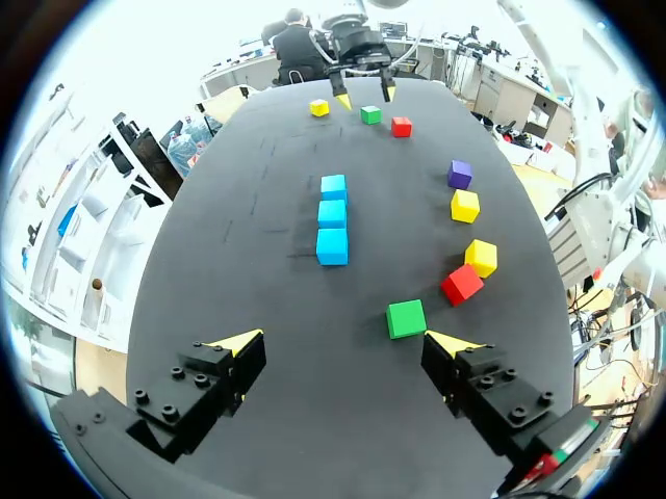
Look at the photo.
Q: Suppose someone mistakenly exchanged the positions of the blue cube at [331, 239] and the red cube at [463, 283]. Would the red cube at [463, 283] end up on the left or right of the blue cube at [331, 239] from this camera's view?
(1) left
(2) right
A: 1
Q: Which side edge of the image, right or left, would the purple cube at [461, 171] reach if pushed sideways along the longest route out?
(1) right
(2) left
A: 2
Q: To decrease the gap between the blue cube at [331, 239] and the red cube at [463, 283] by moving only the blue cube at [331, 239], do I sweep it right or left in the image?
(1) right
(2) left
A: 1
